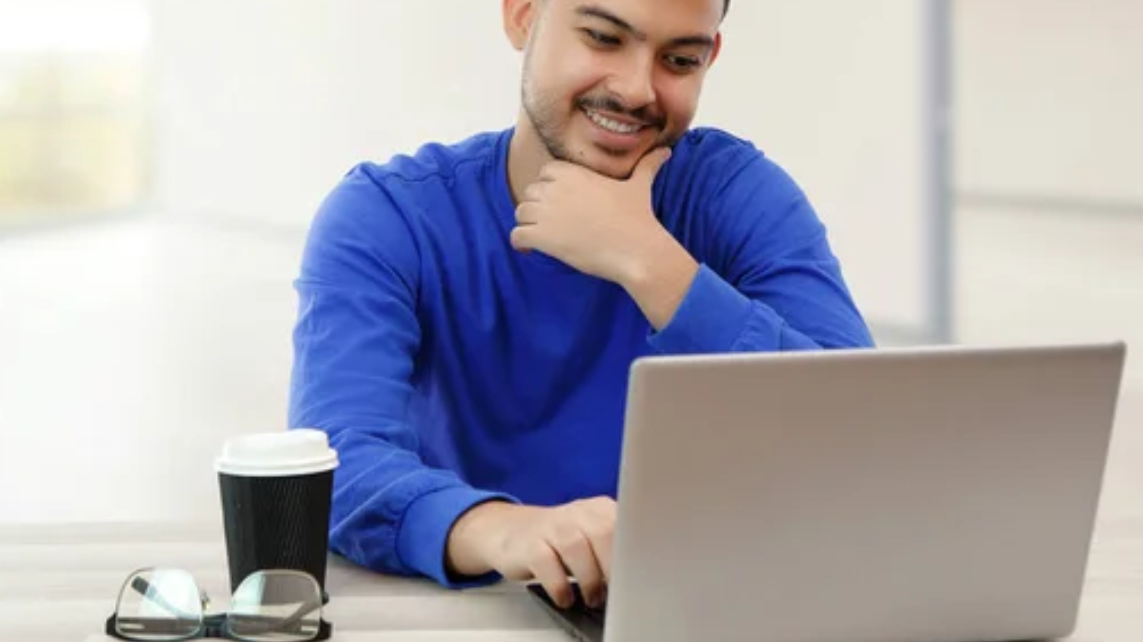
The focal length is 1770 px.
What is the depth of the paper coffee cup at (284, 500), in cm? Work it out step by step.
Edge pixels: (319, 430), (319, 588)
True size ≈ 10.5 cm
Size in pixels = 588 - 430 = 158 px
Depth = focal length · true size / size in pixels = 1770 · 10.5 / 158 = 117.6 cm
